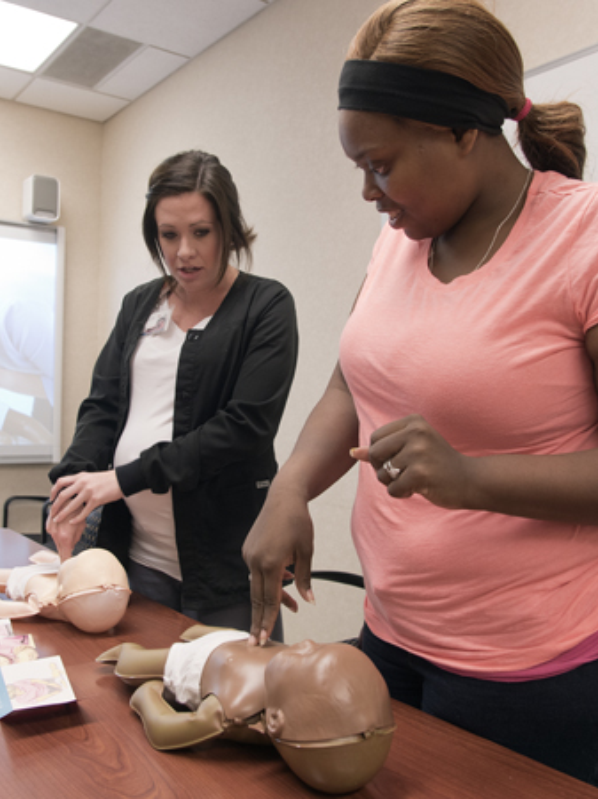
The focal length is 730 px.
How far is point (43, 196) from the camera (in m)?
4.301
